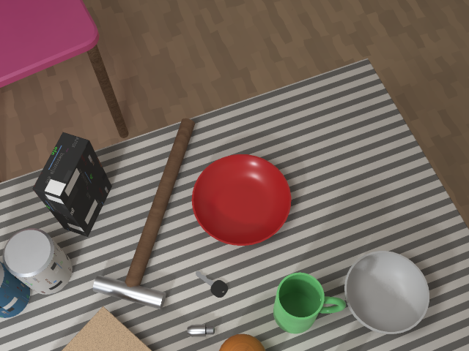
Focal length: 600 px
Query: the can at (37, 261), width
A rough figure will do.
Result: 70mm
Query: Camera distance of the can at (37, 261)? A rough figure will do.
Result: 852mm
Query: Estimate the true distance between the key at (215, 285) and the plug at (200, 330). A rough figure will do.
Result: 77mm
